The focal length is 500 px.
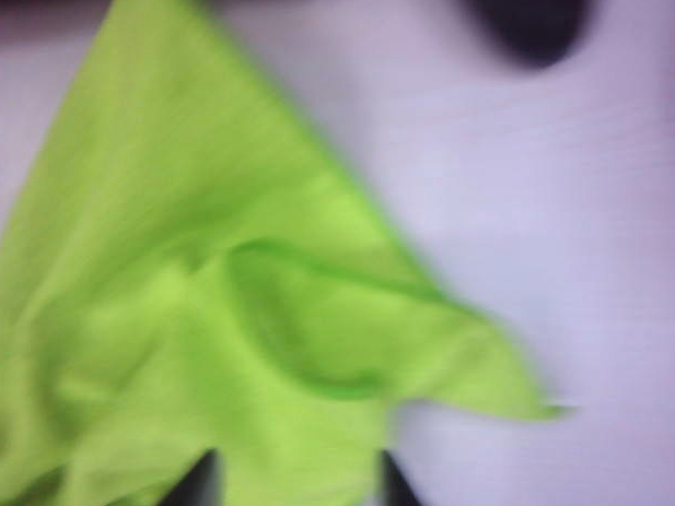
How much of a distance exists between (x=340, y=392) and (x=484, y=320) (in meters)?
0.06

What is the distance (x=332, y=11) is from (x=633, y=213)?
0.17 metres

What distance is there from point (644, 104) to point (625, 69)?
1.9 cm

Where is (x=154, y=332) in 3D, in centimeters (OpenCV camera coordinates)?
(-7.3, 3.2, 20.1)

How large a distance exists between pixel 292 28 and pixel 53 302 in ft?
0.50

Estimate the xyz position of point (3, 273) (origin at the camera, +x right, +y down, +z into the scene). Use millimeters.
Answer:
(-130, 8, 197)

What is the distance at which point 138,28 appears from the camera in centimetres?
18.1

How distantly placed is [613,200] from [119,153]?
0.21 meters

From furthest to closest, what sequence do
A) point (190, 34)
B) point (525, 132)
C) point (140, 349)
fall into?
point (525, 132) → point (140, 349) → point (190, 34)

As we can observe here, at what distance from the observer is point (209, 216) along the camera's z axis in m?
0.20

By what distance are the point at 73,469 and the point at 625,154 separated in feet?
0.85

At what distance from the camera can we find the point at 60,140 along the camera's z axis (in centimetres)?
20.1

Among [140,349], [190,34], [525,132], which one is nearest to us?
[190,34]

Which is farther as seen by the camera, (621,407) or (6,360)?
(621,407)

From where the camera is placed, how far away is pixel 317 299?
0.19m

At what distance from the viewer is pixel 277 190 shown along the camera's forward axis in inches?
7.79

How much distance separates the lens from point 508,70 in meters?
0.23

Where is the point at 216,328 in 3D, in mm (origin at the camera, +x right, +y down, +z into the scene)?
(-44, 27, 180)

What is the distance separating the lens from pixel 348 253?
0.21m

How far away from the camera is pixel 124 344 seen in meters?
0.20

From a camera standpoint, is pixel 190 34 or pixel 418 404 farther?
pixel 418 404

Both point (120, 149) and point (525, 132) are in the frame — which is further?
point (525, 132)

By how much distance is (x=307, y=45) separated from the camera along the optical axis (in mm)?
225
